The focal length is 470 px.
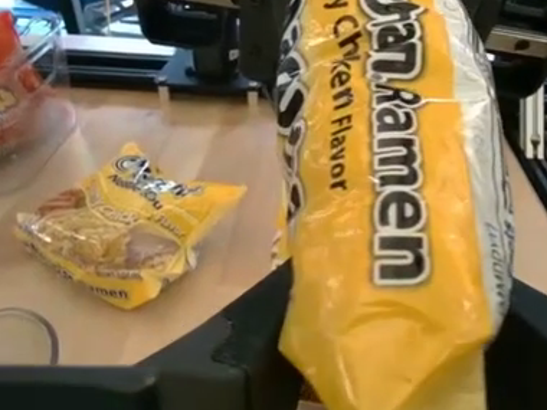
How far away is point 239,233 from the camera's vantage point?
39.3 cm

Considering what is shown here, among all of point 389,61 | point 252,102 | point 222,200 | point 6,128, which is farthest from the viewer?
point 252,102

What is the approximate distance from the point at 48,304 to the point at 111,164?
11.9 centimetres

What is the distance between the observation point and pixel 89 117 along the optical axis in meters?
0.553

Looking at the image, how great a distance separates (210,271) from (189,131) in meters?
0.215

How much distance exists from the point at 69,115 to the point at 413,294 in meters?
0.531

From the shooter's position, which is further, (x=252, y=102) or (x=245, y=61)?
(x=252, y=102)

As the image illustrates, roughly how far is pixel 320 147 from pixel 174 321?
0.265 metres

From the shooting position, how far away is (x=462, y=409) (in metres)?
0.070

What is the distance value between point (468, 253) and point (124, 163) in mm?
364

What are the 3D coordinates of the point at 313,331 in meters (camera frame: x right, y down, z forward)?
(0.006, 0.020, 0.072)

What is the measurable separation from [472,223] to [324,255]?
0.081ft

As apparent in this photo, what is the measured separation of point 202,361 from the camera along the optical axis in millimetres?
61

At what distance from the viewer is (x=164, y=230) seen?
1.121 ft

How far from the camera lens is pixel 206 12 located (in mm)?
190

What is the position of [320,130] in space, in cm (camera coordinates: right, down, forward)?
(0.9, -1.4, 8.8)

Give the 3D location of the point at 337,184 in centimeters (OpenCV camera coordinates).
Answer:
(1.1, -0.4, 8.1)

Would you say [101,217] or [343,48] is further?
[101,217]

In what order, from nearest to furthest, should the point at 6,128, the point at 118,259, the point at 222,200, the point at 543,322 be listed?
the point at 543,322, the point at 118,259, the point at 222,200, the point at 6,128

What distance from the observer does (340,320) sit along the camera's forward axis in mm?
70

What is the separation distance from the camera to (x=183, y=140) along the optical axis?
51.1 cm

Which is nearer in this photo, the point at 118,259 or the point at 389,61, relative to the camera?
the point at 389,61

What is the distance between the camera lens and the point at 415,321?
0.068 metres
